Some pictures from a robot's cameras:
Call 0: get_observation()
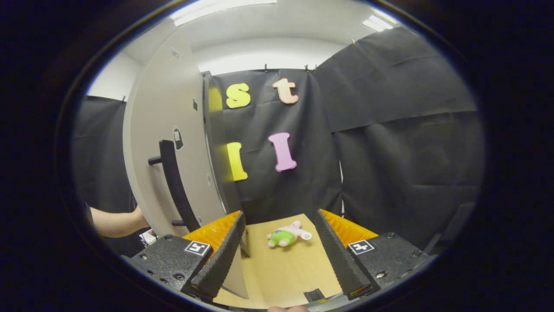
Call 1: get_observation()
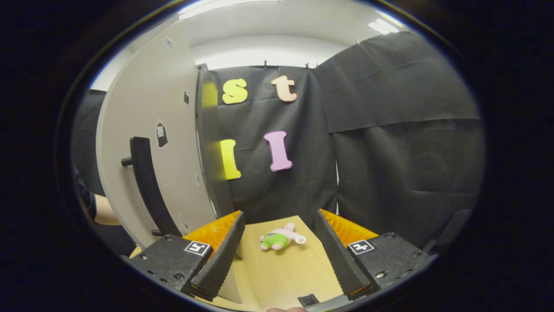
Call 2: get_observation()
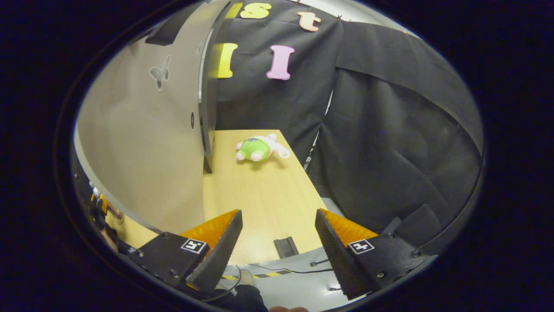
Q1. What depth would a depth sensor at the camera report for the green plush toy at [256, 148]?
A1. 21.9 inches

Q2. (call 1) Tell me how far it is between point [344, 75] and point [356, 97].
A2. 8.5 inches

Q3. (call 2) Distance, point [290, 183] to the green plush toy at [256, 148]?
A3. 8.3 inches

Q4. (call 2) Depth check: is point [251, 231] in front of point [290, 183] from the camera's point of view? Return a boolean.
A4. true

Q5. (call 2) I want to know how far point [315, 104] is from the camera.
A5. 35.0 inches

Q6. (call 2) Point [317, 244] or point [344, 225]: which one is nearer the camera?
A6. point [344, 225]

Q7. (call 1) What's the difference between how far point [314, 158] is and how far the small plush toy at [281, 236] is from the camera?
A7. 17.6 inches

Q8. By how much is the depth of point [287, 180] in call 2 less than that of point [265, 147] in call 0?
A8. 15.8 inches

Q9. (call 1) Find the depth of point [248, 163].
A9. 36.0 inches

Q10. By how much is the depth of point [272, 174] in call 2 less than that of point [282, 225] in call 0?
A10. 6.6 inches

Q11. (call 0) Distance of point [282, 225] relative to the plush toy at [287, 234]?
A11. 9.2 inches

